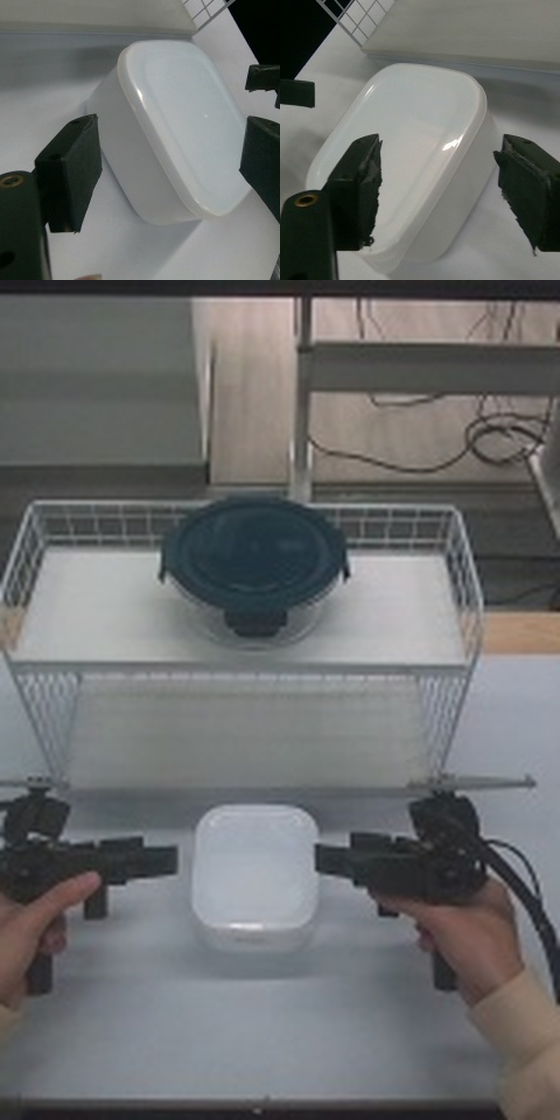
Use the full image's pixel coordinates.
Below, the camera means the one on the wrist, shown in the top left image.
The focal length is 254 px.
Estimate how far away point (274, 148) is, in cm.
8.8
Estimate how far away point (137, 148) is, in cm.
16.3
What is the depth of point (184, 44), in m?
0.207
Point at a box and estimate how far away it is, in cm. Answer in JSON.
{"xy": [182, 123], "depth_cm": 16.3}
